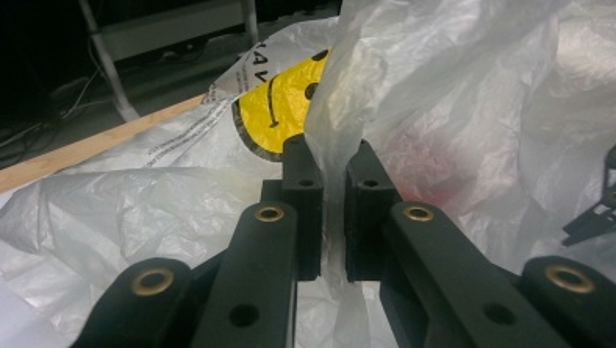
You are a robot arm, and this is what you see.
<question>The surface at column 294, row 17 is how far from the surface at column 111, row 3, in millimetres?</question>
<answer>1126 mm</answer>
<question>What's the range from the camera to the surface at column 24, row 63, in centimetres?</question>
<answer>144.1 cm</answer>
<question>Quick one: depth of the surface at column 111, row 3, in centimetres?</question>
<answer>153.4 cm</answer>
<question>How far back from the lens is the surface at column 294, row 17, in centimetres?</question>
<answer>226.3 cm</answer>
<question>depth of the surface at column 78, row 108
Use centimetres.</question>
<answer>161.1 cm</answer>
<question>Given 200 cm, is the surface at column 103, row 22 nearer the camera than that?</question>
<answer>Yes</answer>
